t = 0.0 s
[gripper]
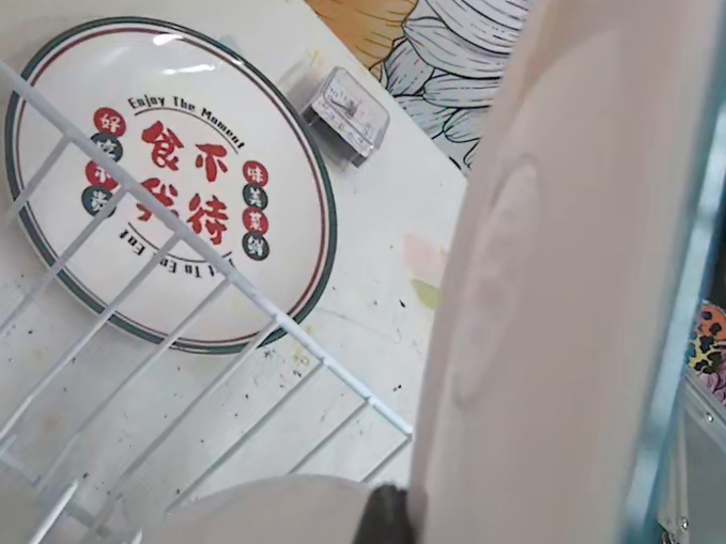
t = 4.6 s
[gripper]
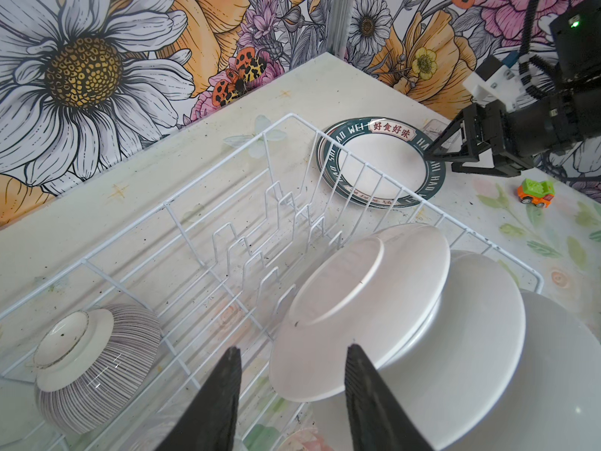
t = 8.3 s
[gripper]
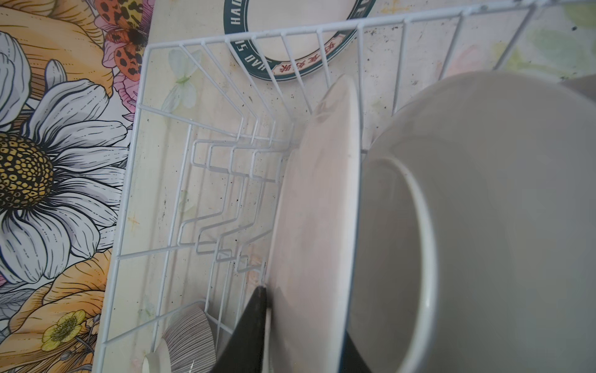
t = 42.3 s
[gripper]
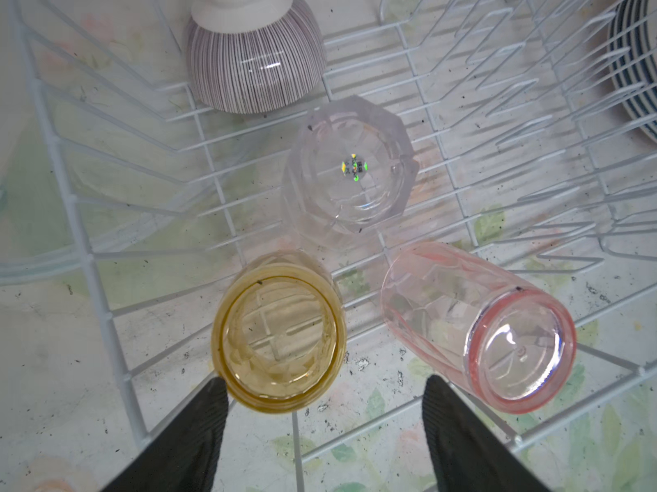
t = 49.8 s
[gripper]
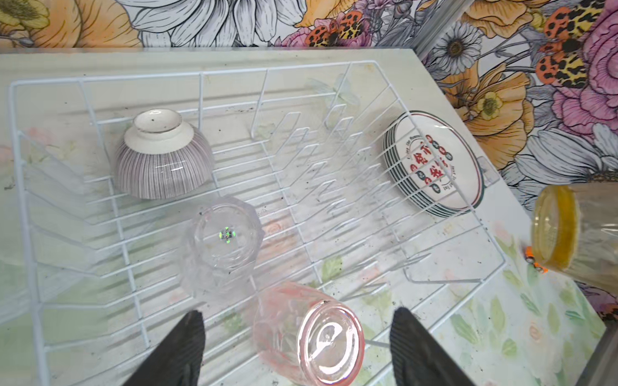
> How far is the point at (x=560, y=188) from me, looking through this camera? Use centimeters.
21.9
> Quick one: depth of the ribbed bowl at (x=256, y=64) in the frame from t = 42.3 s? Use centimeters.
17.8
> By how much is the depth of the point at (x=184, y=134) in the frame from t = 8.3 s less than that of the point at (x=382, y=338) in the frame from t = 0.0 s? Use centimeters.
15.3
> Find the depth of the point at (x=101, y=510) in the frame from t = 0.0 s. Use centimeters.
35.0
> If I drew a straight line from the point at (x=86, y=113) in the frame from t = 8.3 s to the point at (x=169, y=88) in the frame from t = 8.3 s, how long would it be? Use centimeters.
14.7
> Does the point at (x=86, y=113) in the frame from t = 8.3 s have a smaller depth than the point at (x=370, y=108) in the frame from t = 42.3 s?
no
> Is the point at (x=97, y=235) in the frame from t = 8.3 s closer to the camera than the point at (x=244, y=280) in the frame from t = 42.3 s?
no
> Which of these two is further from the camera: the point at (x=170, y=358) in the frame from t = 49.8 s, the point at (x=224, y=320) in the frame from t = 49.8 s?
point at (x=224, y=320) in the frame from t = 49.8 s
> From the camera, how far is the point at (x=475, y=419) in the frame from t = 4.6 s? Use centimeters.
13.6
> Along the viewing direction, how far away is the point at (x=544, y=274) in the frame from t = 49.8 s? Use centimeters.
57.4
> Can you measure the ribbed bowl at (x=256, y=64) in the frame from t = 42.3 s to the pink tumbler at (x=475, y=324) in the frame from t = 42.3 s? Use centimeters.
19.5
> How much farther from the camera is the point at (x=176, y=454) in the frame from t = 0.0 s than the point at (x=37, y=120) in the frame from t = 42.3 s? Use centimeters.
15.6
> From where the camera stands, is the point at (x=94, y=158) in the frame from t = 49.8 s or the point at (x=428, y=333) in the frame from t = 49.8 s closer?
point at (x=428, y=333) in the frame from t = 49.8 s
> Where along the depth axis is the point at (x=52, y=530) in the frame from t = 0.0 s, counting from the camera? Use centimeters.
33.6
